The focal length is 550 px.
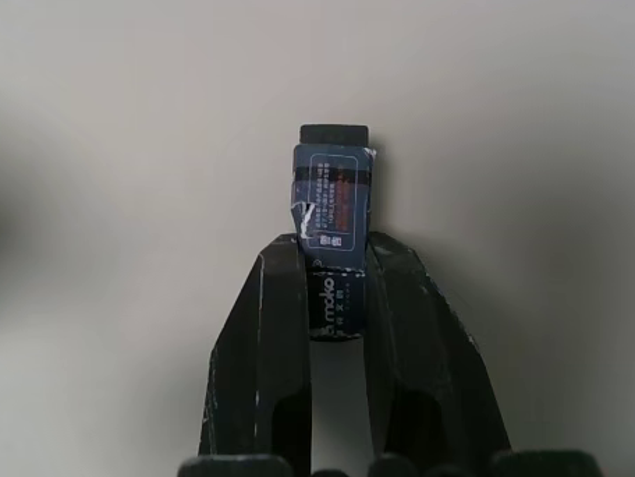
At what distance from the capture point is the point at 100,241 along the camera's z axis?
0.392 feet

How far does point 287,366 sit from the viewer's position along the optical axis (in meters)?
0.081

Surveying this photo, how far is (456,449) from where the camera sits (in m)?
0.072

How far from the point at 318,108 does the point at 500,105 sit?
0.040 meters

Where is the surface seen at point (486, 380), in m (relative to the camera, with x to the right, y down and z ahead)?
(0.025, 0.021, 0.083)

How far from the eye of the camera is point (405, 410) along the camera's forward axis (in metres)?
0.079

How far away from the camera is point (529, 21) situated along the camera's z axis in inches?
4.91

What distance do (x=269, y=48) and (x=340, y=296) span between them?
0.195 ft

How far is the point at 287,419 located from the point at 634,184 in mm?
92

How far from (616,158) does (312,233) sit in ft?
0.226

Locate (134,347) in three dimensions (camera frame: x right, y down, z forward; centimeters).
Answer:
(-3.9, 2.3, 11.7)

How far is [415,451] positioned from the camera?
0.264 feet

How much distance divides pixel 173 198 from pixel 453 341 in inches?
2.65

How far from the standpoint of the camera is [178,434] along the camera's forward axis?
11.5cm

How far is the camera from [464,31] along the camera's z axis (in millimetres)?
124

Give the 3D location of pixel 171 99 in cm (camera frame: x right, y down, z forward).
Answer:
(-3.4, -3.2, 12.4)

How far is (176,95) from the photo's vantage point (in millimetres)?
124
